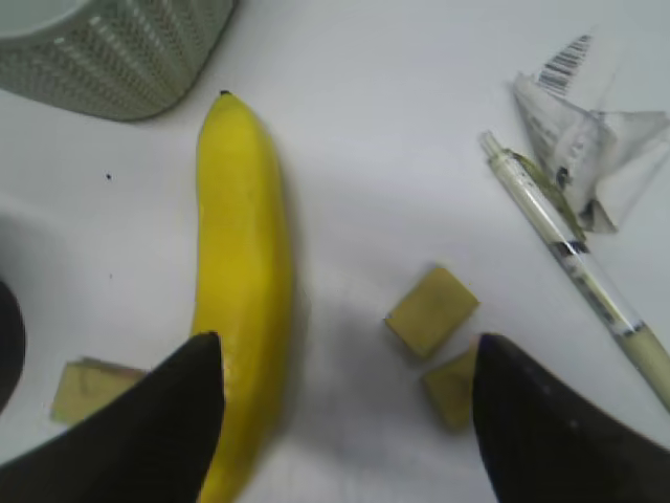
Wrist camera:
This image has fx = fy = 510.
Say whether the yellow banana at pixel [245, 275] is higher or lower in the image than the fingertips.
higher
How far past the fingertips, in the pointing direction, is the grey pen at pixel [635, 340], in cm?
7.0
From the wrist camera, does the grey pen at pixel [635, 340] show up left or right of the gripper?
right
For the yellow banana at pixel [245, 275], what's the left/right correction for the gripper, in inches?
1.3 left
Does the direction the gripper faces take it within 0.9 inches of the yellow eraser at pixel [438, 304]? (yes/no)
no
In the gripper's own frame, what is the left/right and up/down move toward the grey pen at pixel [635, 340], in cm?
11.2 right / 3.7 down
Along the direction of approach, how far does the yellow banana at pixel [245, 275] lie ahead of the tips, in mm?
61
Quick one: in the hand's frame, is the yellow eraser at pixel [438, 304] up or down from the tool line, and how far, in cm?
2.5 down
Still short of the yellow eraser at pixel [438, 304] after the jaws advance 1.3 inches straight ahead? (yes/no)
yes
